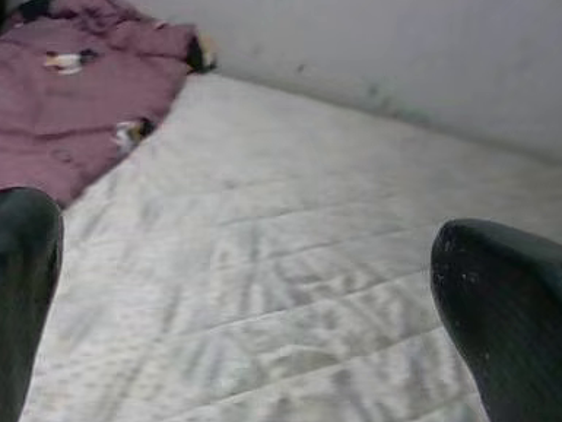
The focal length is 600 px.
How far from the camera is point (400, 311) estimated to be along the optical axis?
0.788 metres

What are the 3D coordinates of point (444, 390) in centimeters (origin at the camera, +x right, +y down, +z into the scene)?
(17.8, 19.9, 68.2)

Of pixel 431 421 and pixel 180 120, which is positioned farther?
pixel 180 120

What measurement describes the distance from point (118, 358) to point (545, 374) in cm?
57.0

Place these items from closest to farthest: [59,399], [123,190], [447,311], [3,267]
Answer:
[3,267], [447,311], [59,399], [123,190]

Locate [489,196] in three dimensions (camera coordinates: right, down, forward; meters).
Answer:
(0.401, -0.029, 1.199)

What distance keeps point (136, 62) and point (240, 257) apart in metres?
0.660

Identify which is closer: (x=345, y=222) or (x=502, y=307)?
(x=502, y=307)

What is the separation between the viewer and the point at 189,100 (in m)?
1.252

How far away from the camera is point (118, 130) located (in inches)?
38.57

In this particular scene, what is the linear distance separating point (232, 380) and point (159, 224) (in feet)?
0.945

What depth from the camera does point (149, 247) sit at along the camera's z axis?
2.520 feet

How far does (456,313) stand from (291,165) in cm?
99.6

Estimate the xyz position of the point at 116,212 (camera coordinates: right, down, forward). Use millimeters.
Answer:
(-233, 3, 816)

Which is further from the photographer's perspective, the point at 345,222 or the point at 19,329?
the point at 345,222

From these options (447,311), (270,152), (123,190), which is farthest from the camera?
(270,152)

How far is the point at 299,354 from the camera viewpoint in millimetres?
670

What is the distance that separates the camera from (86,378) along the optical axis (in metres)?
0.562

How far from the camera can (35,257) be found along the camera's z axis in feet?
0.274

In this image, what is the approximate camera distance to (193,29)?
53.21 inches

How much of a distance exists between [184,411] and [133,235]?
0.291 metres

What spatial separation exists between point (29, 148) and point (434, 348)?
0.626 meters

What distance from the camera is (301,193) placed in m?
1.007
